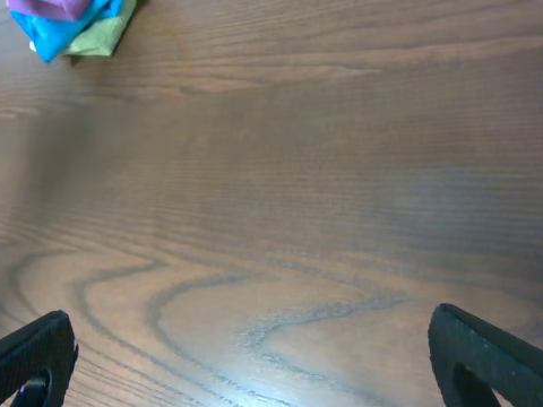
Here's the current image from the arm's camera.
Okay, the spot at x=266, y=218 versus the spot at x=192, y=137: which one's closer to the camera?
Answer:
The spot at x=266, y=218.
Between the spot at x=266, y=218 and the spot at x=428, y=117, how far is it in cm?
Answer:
14.1cm.
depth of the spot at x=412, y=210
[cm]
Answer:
25.5cm.
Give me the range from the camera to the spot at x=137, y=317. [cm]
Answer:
30.4cm.
